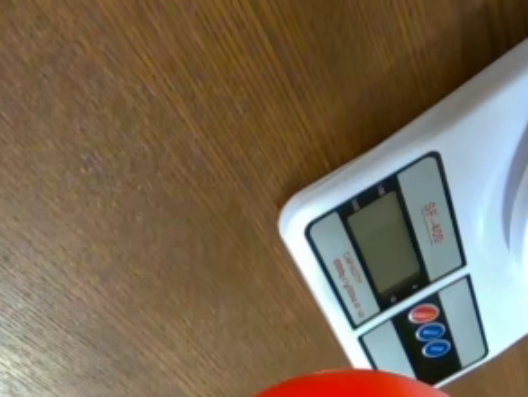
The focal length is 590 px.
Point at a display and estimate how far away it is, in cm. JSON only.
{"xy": [377, 222], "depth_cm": 22.4}
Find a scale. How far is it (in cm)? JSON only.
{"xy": [433, 244], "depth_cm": 23.9}
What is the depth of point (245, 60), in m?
0.19
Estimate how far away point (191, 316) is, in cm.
24.0
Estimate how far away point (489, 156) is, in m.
0.22
